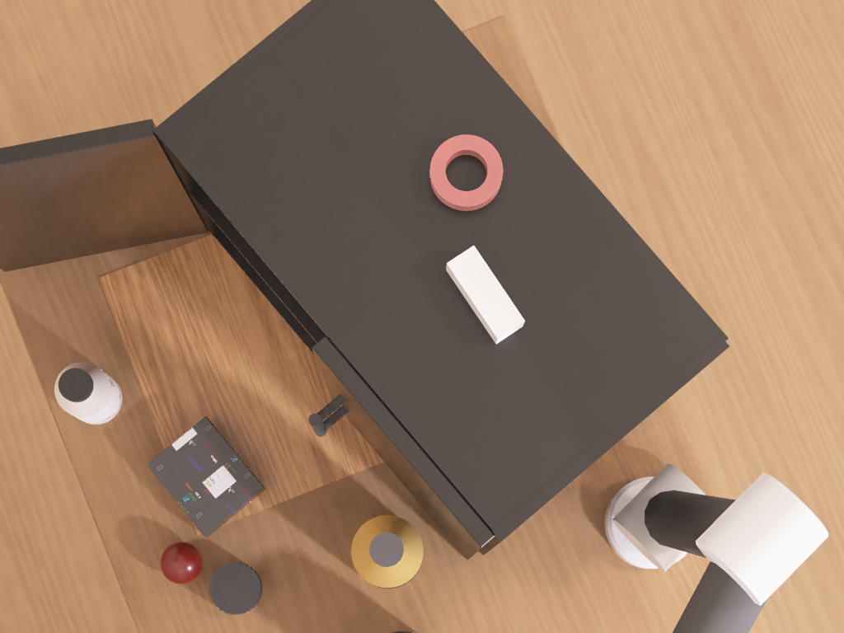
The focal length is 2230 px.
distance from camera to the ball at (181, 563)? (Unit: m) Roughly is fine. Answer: The camera is 2.1 m from the ball at (181, 563).
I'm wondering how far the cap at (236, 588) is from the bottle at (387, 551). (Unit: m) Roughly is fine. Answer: Best guess: 0.2 m.
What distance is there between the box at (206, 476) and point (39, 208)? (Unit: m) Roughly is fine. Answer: 0.3 m
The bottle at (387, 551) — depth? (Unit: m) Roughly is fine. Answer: It's roughly 1.9 m from the lens.
